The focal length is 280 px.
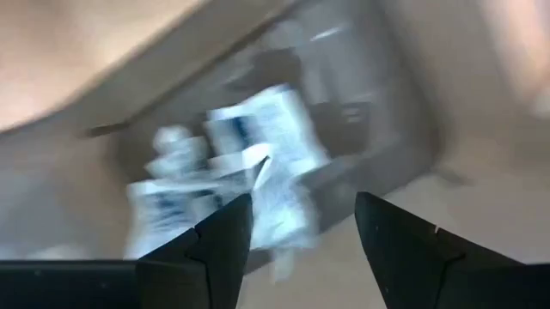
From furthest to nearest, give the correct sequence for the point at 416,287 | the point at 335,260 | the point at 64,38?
the point at 335,260 → the point at 64,38 → the point at 416,287

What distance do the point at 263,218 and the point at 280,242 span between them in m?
0.019

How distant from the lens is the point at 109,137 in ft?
0.515

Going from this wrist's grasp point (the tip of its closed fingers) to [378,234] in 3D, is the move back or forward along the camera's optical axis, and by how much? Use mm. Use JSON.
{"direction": "back", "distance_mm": 24}

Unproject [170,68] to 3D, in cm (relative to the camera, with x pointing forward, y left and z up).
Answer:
(14.7, 5.6, 4.7)

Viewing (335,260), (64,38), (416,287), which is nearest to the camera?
(416,287)

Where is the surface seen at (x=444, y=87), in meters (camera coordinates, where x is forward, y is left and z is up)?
(0.148, -0.091, 0.037)

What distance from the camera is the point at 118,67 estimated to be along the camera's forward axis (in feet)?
0.481

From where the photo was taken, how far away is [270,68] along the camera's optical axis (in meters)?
0.146

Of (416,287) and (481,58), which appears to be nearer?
(416,287)

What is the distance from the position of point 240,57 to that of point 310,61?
0.122ft

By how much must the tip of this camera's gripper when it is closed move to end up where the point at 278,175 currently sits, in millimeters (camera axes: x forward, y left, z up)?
(40, 9, 8)

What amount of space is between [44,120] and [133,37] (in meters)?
0.071

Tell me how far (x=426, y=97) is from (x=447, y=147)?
0.032m

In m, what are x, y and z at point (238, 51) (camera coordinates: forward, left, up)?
(0.144, 0.019, 0.055)

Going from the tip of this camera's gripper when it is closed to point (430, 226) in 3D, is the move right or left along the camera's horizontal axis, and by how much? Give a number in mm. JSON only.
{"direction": "right", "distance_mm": 31}

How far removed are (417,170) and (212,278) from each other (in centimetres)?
14.0

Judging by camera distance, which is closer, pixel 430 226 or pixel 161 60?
pixel 430 226

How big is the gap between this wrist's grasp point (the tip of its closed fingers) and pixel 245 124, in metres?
0.059

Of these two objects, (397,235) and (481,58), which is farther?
(481,58)

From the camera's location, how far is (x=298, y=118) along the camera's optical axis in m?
0.151

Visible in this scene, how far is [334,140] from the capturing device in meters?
0.157

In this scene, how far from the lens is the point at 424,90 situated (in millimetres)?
149

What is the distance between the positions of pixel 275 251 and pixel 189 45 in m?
0.131

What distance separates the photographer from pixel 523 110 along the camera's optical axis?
0.498 feet

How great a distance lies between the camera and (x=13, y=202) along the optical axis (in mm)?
168

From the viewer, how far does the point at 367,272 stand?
0.180m
